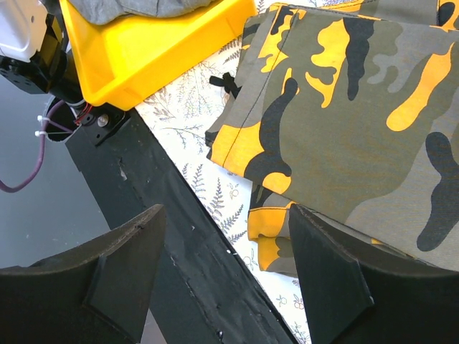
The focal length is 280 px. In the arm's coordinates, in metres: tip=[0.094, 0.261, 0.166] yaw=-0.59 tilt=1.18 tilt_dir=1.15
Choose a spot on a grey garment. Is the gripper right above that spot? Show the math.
Grey garment: at (99, 12)
Spot straight below the gripper: (275, 228)
Error right in the image ≈ -0.266 m
Error up in the image ≈ 0.342 m
Image right, in the arm's axes = (cos(yaw), sin(yaw)) = (cos(-0.59), sin(-0.59)) = (0.831, -0.556)
Image up, in the arm's axes = (-sin(yaw), cos(yaw)) = (0.556, 0.831)
Move = error right × image right + error up × image up = -0.266 × (0.831, -0.556) + 0.342 × (0.556, 0.831) = (-0.031, 0.432) m
Goal = tip + move = (0.094, 0.261) + (-0.031, 0.432) = (0.063, 0.693) m
Distance to move = √((-0.031)² + 0.432²) = 0.433 m
Lined up (within 0.02 m)? 0.433 ≥ 0.02, so no
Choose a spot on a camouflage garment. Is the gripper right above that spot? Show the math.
Camouflage garment: at (375, 170)
Spot straight below the gripper: (275, 228)
Error right in the image ≈ 0.086 m
Error up in the image ≈ 0.046 m
Image right, in the arm's axes = (cos(yaw), sin(yaw)) = (cos(-0.59), sin(-0.59)) = (0.831, -0.556)
Image up, in the arm's axes = (-sin(yaw), cos(yaw)) = (0.556, 0.831)
Move = error right × image right + error up × image up = 0.086 × (0.831, -0.556) + 0.046 × (0.556, 0.831) = (0.097, -0.010) m
Goal = tip + move = (0.094, 0.261) + (0.097, -0.010) = (0.191, 0.251) m
Distance to move = √(0.097² + (-0.010)²) = 0.098 m
Lined up (within 0.02 m)? 0.098 ≥ 0.02, so no
